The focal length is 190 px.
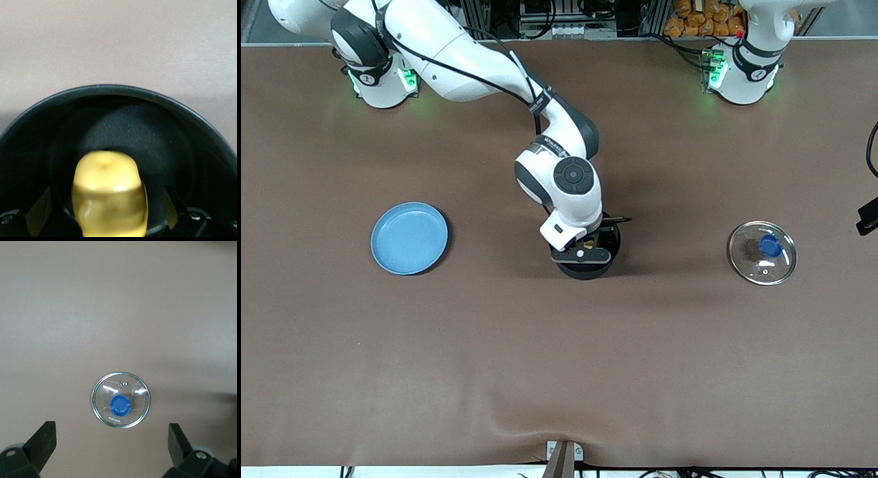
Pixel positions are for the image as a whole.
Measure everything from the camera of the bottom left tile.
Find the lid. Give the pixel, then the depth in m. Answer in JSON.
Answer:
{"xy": [120, 400], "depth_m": 0.522}

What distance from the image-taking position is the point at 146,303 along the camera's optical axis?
1.795ft

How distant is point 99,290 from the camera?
54.9cm

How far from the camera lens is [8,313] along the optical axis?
1.853 ft

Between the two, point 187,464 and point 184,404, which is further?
point 184,404

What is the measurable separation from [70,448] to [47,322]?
38.9cm

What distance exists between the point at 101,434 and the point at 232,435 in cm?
40.0

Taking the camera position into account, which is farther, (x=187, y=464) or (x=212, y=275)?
(x=212, y=275)

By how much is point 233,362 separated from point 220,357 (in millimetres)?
43

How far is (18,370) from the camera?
0.577m

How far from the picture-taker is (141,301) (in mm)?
547

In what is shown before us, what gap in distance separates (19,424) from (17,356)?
8.19 inches

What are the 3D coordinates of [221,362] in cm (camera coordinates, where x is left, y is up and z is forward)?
(-30.3, -0.8, 55.2)

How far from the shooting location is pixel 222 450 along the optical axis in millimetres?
571

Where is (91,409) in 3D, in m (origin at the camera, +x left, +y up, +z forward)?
(0.082, -0.150, 0.578)

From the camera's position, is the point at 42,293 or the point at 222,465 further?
the point at 42,293

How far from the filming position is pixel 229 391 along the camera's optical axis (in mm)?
557

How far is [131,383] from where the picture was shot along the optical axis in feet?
1.858
